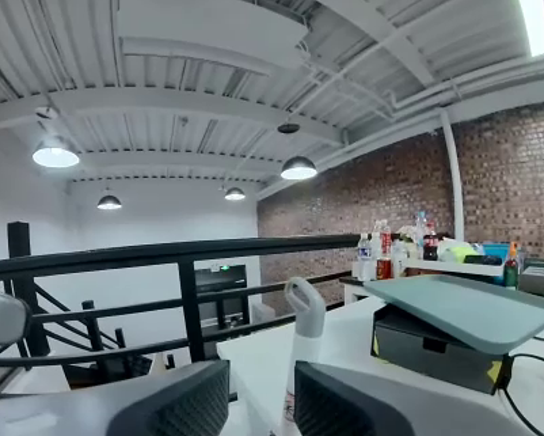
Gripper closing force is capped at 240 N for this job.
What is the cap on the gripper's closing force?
240 N
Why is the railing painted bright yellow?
It isn't yellow; the railing is black.
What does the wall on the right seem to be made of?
It seems to be made of brick.
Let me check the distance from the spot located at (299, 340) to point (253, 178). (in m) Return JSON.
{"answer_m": 6.53}
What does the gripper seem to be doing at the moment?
Reaching toward a white bottle-like object
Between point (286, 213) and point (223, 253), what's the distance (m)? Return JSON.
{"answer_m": 4.62}
